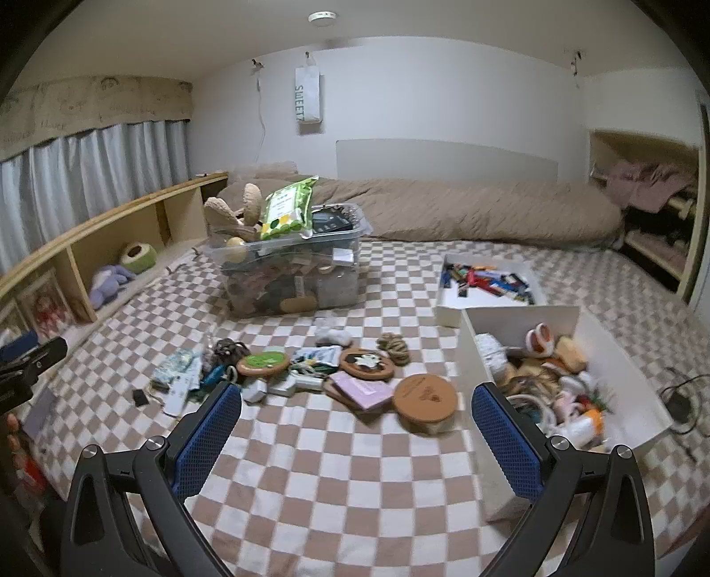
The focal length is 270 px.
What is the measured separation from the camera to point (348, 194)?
3.561 ft

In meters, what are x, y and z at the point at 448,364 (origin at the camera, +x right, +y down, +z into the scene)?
(0.164, 0.107, 0.471)

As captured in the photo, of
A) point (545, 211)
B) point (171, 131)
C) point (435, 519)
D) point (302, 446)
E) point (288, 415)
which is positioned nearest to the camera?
point (435, 519)

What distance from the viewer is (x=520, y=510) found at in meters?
0.201

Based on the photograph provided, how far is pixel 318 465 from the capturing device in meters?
0.314

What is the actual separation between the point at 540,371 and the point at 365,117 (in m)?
1.243

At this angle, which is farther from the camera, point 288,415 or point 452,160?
point 452,160

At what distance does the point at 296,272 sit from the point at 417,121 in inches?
39.03

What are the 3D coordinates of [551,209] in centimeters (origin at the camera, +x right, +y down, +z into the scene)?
(80.3, -39.9, 87.5)

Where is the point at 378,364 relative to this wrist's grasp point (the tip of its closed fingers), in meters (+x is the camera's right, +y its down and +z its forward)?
(0.035, 0.064, 0.332)

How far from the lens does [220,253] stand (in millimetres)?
544

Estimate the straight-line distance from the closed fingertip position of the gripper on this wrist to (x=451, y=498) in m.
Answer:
0.258

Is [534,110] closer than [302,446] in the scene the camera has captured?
No

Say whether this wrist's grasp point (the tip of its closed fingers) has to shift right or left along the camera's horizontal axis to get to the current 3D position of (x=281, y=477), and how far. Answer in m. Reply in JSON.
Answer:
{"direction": "left", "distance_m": 0.100}

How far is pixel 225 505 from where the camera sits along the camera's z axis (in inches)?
9.71

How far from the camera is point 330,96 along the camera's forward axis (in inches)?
40.33

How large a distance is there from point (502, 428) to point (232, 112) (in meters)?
1.638

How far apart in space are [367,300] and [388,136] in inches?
35.30

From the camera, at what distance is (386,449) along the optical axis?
33.2 cm

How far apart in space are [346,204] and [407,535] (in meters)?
0.739

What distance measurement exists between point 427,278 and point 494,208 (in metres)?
0.455

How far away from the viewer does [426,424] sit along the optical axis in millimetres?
344

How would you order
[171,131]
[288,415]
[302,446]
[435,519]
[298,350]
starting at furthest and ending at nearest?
[171,131]
[298,350]
[288,415]
[302,446]
[435,519]

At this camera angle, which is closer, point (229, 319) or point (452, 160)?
point (229, 319)

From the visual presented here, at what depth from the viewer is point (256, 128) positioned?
1.129 meters

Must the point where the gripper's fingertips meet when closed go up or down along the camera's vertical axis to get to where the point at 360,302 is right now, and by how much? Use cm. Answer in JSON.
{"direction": "up", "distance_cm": 4.5}

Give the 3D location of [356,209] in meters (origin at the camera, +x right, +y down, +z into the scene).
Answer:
(-0.003, -0.254, 0.694)
